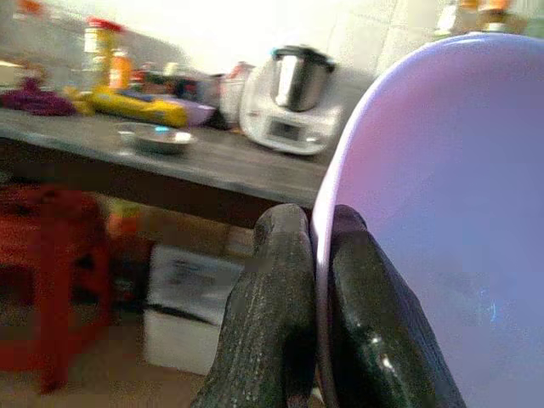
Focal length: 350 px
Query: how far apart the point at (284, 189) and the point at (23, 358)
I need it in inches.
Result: roughly 31.5 in
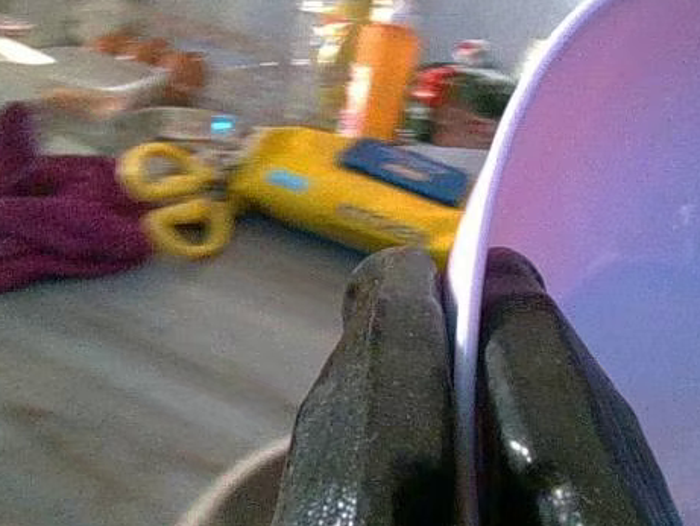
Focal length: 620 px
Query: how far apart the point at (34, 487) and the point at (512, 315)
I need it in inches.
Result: roughly 7.2 in
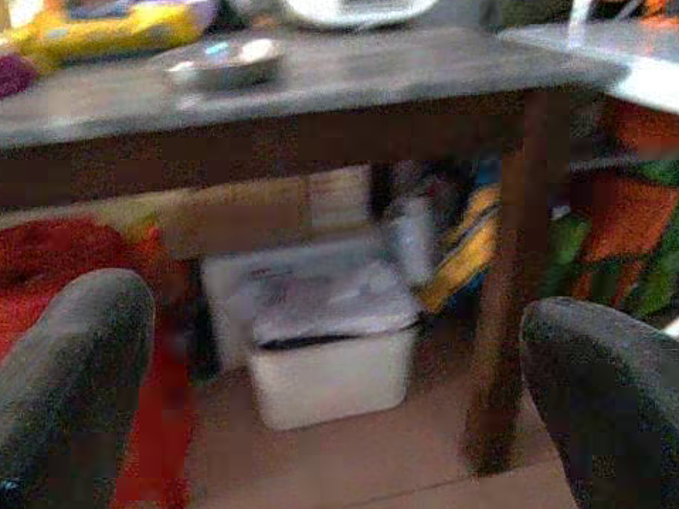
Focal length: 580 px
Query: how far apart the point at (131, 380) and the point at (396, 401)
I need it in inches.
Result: roughly 42.7 in
